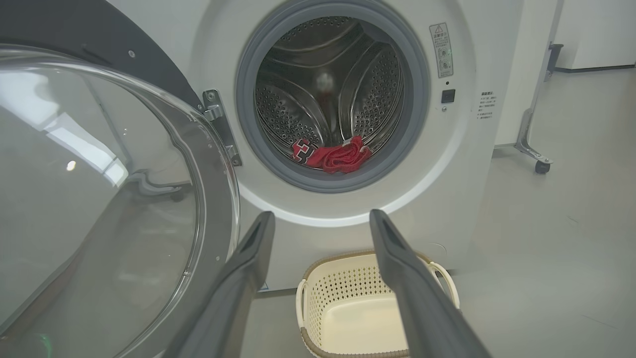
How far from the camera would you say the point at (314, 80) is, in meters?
About 0.677 meters.
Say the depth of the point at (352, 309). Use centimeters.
About 59.1 centimeters.
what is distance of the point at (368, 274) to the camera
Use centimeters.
About 57.2 centimeters.
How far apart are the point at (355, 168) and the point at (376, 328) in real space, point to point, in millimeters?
About 369 millimeters.
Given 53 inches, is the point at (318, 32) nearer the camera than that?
Yes.
